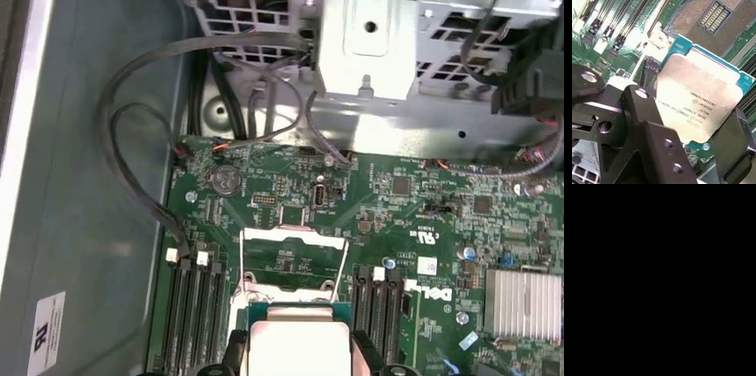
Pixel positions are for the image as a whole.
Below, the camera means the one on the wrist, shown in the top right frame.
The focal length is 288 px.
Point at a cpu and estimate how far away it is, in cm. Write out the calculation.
Position in the image: (697, 93)
Opposite edges: (658, 74), (728, 115)
Size in pixels = √((728 − 658)² + (115 − 74)²) = 81 px
Real size ≈ 4.3 cm
Distance = focal length × real size ÷ size in pixels = 288 × 4.3 ÷ 81 = 15.3 cm
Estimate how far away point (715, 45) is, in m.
0.22
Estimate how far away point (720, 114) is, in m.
0.15
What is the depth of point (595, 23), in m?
0.21
